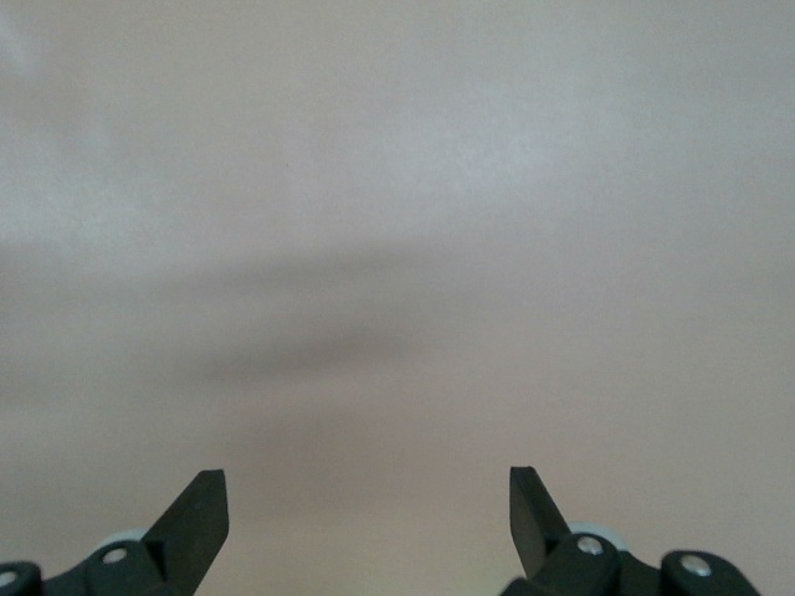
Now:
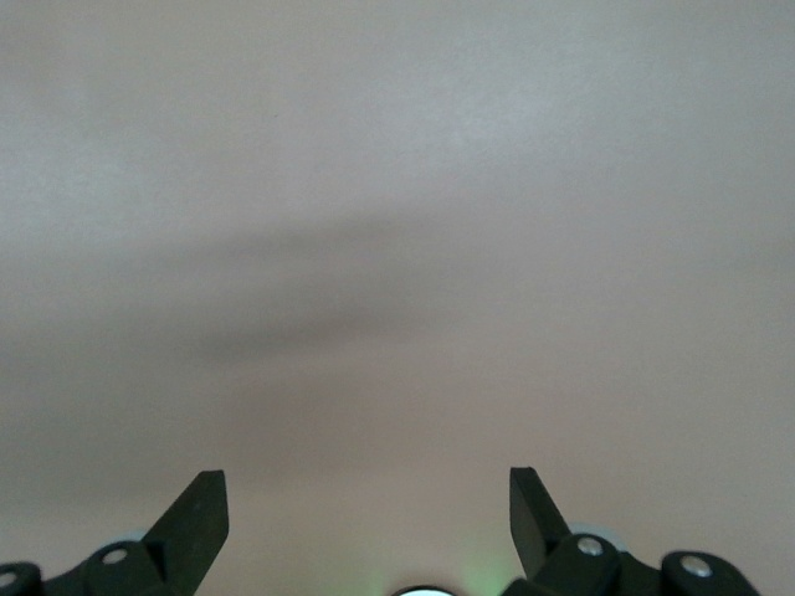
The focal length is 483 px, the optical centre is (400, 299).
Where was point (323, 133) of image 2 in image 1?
[331, 181]
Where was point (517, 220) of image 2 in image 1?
[516, 265]
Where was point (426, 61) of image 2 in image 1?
[430, 116]
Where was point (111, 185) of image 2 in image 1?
[126, 227]
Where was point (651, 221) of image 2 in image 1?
[644, 268]
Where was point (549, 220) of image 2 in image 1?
[547, 265]
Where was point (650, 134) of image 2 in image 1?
[641, 186]
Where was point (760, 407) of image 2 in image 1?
[757, 450]
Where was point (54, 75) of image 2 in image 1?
[79, 125]
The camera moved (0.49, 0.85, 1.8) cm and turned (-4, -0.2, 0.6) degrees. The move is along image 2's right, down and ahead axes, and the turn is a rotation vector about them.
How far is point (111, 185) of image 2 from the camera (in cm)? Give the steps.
Same point in image 1: (126, 227)
Lens distortion: small
With the camera's turn undone = (126, 227) rotated by (4, 0.2, -0.6) degrees = (124, 195)
Shift in x = 124 - 111 = 13 px
Pixels from centre = 124 - 400 = -276 px
Depth = (focal length * move right - pixels from centre * move ahead) / shift = (483 * 0.49 - (-276) * 1.8) / 13 = (236.67 - (-496.8)) / 13 = 733.47 / 13 = 56.4 cm
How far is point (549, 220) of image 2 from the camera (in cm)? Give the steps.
Same point in image 1: (547, 265)
Lens distortion: small
With the camera's turn undone = (547, 265) rotated by (4, 0.2, -0.6) degrees = (549, 229)
Shift in y = 229 - 220 = 9 px, too small to triangulate
Estimated depth ≈ 55.7 cm
